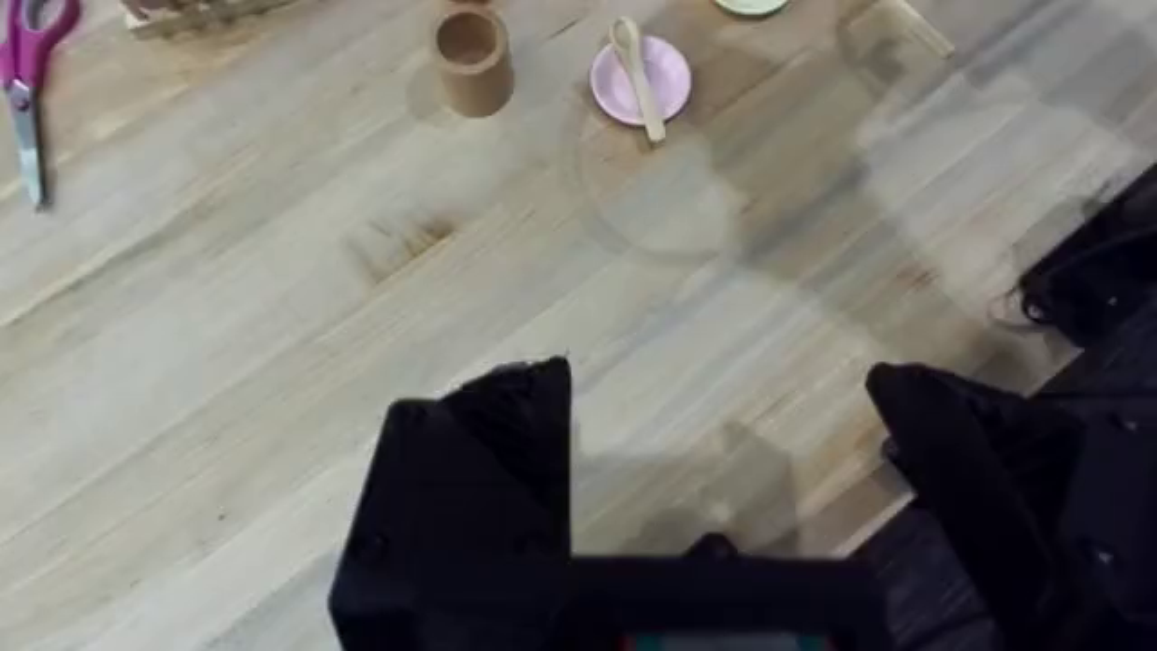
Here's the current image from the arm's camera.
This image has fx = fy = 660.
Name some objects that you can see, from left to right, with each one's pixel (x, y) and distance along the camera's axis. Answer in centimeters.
1. wooden cup: [472, 62]; 51.5 cm
2. wooden spoon: [626, 40]; 52.6 cm
3. pink plate: [667, 71]; 52.8 cm

